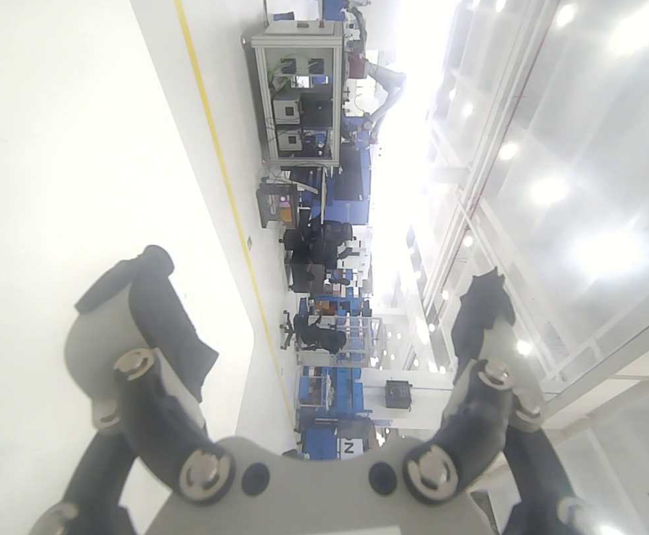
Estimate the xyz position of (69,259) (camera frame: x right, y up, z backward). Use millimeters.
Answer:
(-253, 7, -296)

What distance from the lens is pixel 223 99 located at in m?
2.317

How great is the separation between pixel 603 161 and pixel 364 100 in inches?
107.27

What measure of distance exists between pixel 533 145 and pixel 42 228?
527.3 cm

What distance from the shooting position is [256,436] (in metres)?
3.556

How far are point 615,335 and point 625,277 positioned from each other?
608 millimetres

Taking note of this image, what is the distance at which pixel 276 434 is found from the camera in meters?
4.517

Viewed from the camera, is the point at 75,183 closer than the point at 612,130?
Yes

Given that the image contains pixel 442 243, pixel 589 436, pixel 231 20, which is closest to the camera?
pixel 231 20

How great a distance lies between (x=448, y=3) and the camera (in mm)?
4924

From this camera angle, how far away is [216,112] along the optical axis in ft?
7.173

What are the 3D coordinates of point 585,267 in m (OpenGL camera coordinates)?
(2.993, -0.005, -3.359)

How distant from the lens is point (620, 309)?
2.974 meters

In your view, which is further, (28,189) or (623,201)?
(623,201)

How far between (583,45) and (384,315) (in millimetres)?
5191

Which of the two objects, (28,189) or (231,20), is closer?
(28,189)

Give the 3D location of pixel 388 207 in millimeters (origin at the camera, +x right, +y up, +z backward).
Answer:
(1291, 1209, -5937)

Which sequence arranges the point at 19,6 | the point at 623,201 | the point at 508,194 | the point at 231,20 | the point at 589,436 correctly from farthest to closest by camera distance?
the point at 508,194, the point at 589,436, the point at 623,201, the point at 231,20, the point at 19,6

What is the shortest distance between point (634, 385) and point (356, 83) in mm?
4476

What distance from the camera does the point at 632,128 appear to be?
2.829 metres

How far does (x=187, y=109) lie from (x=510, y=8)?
16.744 feet

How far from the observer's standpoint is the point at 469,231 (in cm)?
572.9

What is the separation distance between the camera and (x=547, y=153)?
3.866 m
